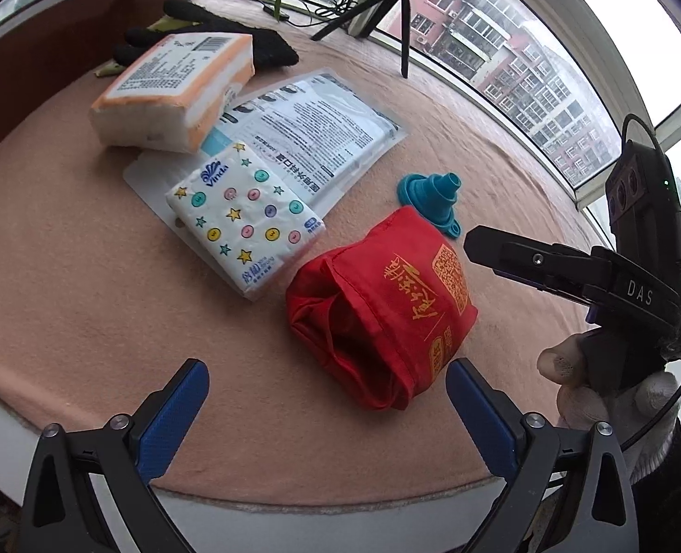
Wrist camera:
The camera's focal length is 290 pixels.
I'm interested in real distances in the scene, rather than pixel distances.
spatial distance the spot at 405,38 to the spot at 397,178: 319 mm
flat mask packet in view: yes
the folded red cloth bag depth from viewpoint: 135 mm
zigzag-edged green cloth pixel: not in the image
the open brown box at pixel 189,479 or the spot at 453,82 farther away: not visible
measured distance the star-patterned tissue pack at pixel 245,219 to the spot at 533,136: 854 mm
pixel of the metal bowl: not found
